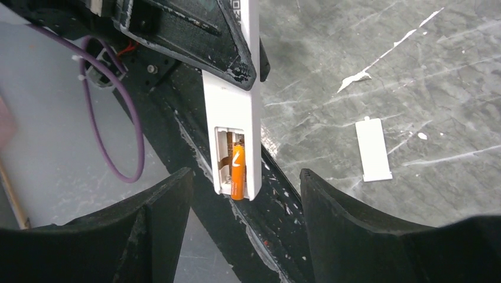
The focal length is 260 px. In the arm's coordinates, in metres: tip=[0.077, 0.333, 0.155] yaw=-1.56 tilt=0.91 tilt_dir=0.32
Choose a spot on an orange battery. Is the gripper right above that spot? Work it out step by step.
Orange battery: pixel (238, 151)
Where the gripper would land: (299, 154)
Gap right in the image ≈ -0.020 m
Gap up in the image ≈ 0.010 m
Image right, in the arm's axes = (cos(yaw), sin(yaw)) = (cos(-1.56), sin(-1.56)) = (0.011, -1.000)
Image up, in the arm's axes = (-sin(yaw), cos(yaw)) = (1.000, 0.011)
Move = gap right × image right + gap up × image up = -0.020 × (0.011, -1.000) + 0.010 × (1.000, 0.011) = (0.010, 0.020) m
Goal = tip + move = (0.077, 0.333) + (0.010, 0.020) = (0.087, 0.353) m
Length of the move = √(0.010² + 0.020²) = 0.022 m
Lined up (within 0.02 m)? 0.022 ≥ 0.02, so no
